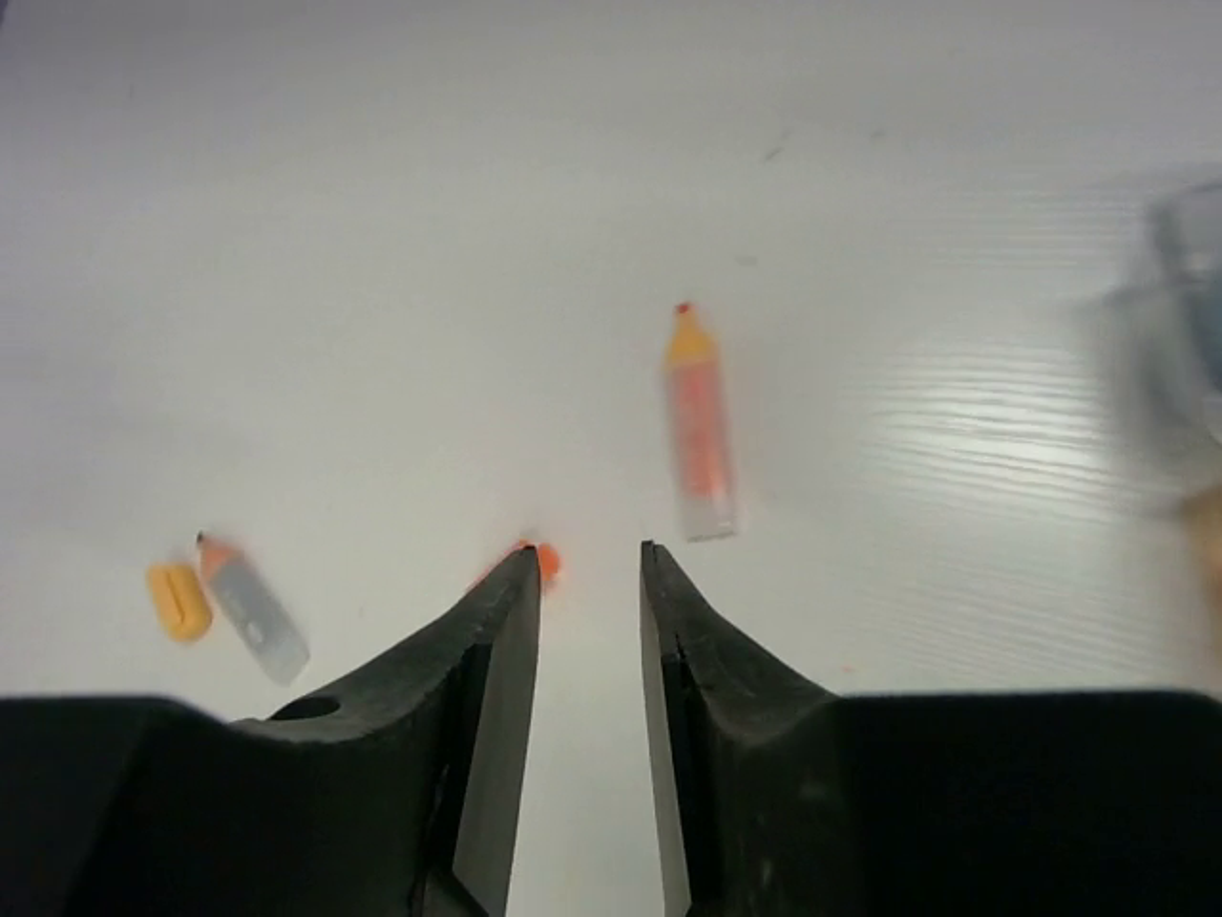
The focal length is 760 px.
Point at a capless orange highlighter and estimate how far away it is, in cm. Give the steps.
Position in the image: (694, 363)
Edges: (684, 304), (711, 537)
Apparent size = sqrt((711 - 684)**2 + (537 - 304)**2) = 235 px
Physical size ~ 10.5 cm
Distance from the camera = focal length * physical size / apparent size = 760 * 10.5 / 235 = 34.0 cm
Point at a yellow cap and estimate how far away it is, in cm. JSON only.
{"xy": [184, 612], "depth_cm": 40.6}
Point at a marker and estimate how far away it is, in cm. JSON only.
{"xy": [249, 602], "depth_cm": 40.4}
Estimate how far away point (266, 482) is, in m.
0.415
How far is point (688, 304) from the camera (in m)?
0.339
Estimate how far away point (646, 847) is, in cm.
30.7
